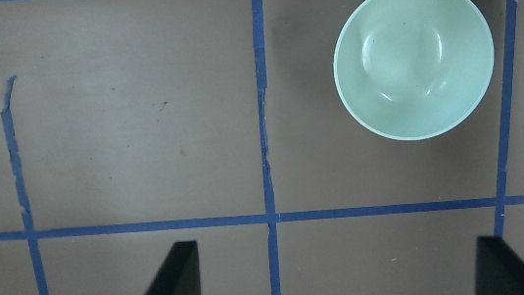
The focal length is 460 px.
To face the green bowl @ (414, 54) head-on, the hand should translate 9.5 cm right and 5.6 cm up.
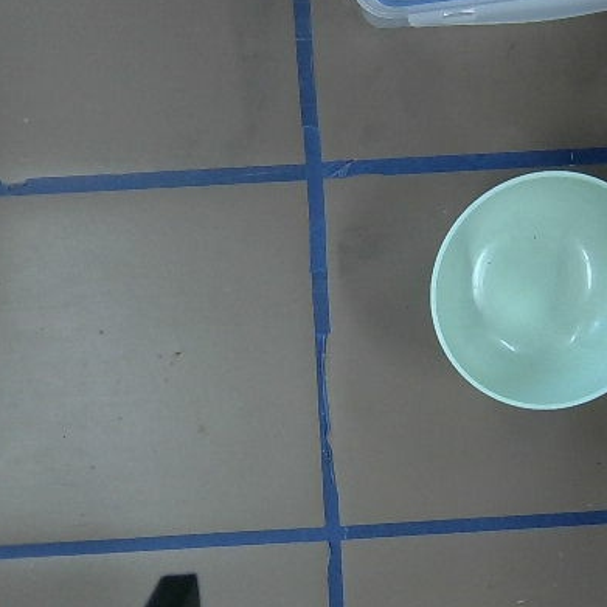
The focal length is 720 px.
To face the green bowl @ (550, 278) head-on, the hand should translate 10.6 cm right and 5.4 cm up.
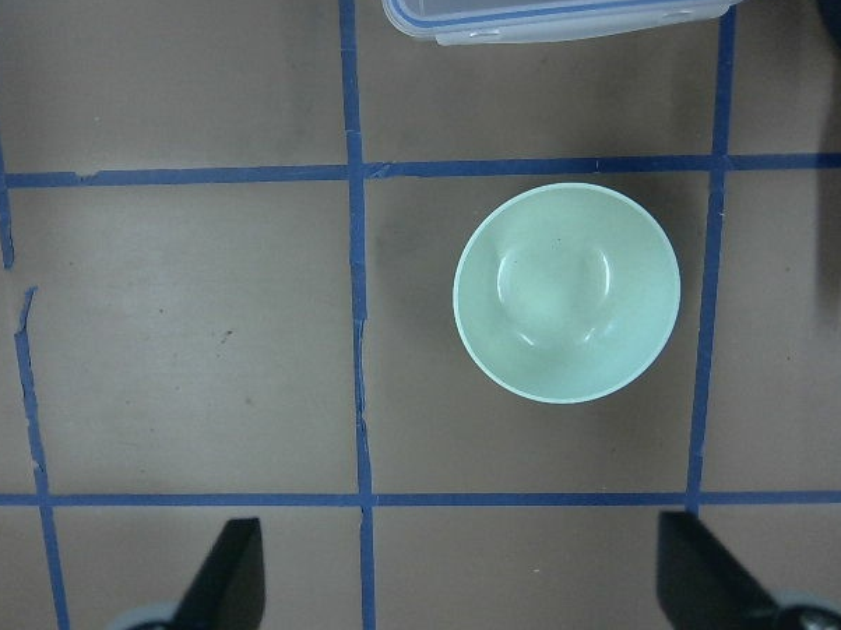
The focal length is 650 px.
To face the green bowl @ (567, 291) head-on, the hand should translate 9.6 cm right and 2.9 cm up.
